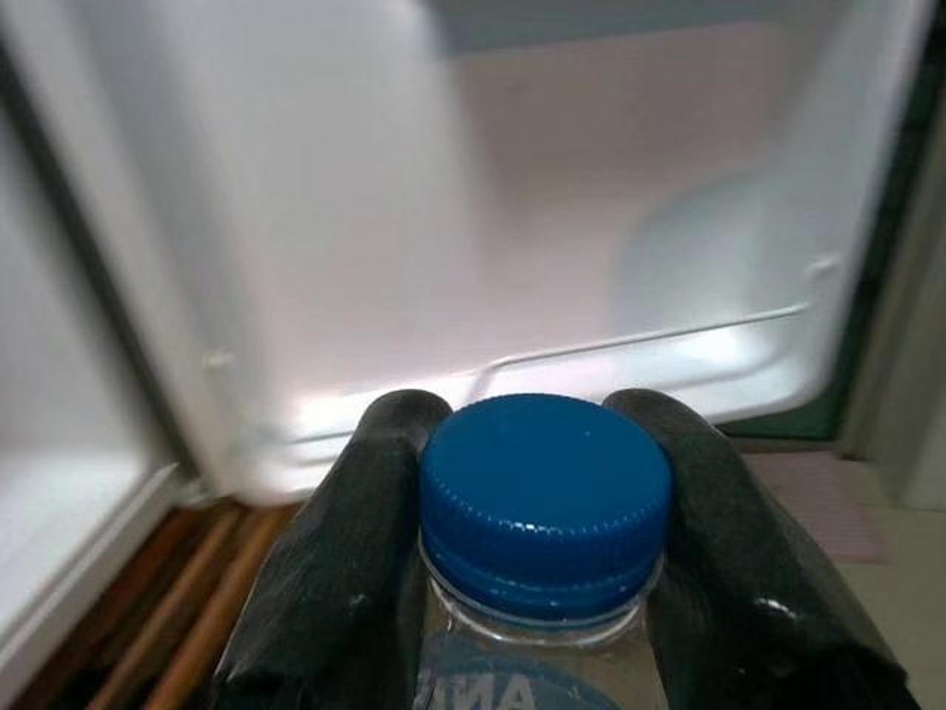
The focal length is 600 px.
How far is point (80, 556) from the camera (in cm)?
28.0
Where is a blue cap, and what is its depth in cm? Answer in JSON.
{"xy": [547, 487], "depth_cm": 6.5}
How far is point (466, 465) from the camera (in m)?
0.068
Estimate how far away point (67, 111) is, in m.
0.193
